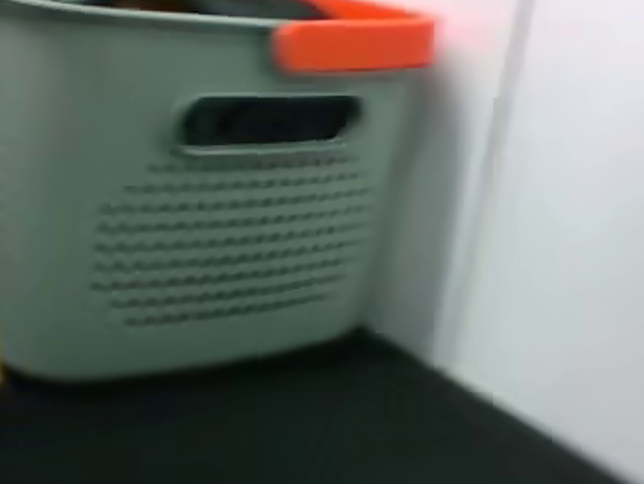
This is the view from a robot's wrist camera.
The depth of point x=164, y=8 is 60.9cm.
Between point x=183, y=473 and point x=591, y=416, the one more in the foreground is point x=183, y=473.
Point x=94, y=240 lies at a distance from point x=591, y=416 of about 26.9cm.
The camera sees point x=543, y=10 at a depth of 59.0cm.
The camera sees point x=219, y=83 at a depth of 52.4cm.
